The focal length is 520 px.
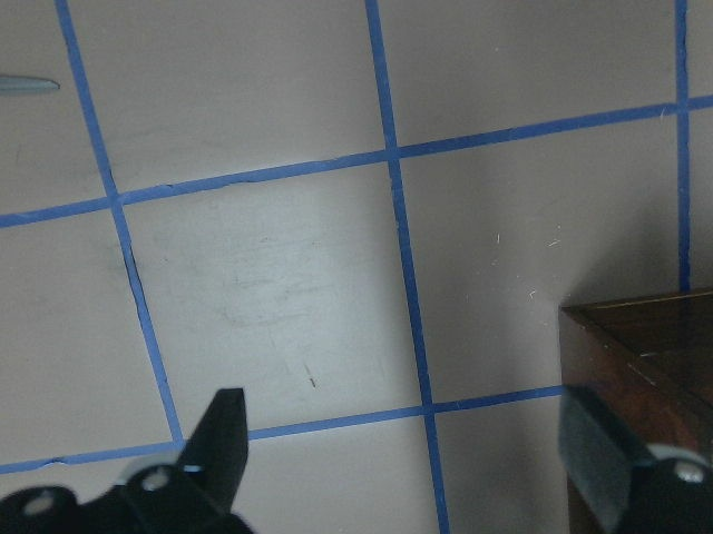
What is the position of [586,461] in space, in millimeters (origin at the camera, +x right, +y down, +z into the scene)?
(52, 45, 119)

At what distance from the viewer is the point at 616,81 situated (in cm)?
42.3

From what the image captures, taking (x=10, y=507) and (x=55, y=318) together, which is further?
(x=55, y=318)

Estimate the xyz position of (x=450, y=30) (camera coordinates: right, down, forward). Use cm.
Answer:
(7.2, -19.1, 41.8)

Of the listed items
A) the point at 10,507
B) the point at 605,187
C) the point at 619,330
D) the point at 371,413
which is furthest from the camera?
the point at 371,413

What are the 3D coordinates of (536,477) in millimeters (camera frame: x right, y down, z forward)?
(162, 197, 477)

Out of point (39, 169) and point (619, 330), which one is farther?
point (39, 169)

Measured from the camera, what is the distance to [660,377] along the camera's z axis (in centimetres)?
33.6

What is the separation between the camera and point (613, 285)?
0.45 m

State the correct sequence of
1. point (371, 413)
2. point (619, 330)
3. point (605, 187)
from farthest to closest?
point (371, 413) > point (605, 187) > point (619, 330)

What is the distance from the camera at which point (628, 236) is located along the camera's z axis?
441mm

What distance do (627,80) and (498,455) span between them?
34.4 centimetres

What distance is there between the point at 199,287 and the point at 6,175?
0.631 feet

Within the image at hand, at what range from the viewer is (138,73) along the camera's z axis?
16.91 inches

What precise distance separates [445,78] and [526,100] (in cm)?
7.0

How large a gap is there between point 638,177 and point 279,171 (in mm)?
303

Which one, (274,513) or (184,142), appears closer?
(184,142)

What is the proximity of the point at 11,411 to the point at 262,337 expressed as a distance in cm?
24.6

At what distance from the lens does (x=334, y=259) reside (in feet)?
1.47

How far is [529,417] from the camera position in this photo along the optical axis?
0.47m

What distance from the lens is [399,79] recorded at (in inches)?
16.68

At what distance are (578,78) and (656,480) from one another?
40.1cm

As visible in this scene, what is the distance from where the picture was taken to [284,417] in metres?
0.47
